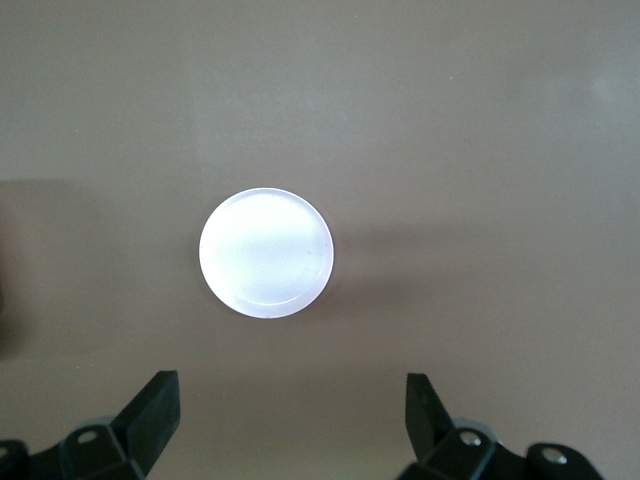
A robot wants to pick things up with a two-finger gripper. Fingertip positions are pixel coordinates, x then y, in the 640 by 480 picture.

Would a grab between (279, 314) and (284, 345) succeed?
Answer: No

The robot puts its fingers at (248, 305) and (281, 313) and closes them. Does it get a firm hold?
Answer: No

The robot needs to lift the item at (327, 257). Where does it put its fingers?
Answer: [[246, 326], [250, 286]]

